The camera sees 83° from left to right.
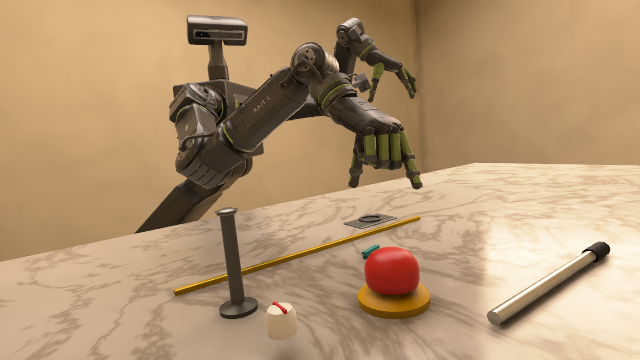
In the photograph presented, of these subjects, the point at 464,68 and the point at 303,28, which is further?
the point at 464,68

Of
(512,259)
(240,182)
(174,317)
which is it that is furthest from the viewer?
(240,182)

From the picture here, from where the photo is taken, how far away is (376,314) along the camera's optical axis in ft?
1.23

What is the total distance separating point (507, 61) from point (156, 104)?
2496 millimetres

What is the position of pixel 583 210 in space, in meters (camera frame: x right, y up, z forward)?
(0.507, -0.059, 0.693)

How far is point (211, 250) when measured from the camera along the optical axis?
2.164 ft

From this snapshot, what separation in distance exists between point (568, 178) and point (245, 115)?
938 mm

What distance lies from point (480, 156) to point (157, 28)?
2.56 metres

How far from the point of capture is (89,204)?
198.1cm

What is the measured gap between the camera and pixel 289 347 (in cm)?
33.4

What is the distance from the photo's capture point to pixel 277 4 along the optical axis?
2.55m

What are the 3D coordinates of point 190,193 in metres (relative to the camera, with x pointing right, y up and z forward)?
(-0.418, -0.044, 1.164)

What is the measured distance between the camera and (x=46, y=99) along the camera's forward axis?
185.1 centimetres

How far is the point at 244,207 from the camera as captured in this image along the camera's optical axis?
2.49 metres

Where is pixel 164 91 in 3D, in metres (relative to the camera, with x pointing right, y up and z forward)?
(-0.934, 0.532, 2.164)

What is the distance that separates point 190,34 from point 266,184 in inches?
62.56

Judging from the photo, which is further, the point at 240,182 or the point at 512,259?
the point at 240,182

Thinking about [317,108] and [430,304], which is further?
[317,108]

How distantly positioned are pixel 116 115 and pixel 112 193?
0.44m

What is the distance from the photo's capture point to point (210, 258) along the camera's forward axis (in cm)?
61.4

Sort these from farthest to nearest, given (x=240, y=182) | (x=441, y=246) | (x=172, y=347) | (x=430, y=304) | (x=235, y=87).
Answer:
(x=240, y=182), (x=235, y=87), (x=441, y=246), (x=430, y=304), (x=172, y=347)

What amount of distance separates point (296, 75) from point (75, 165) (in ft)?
6.11

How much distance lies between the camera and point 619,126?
2.22m
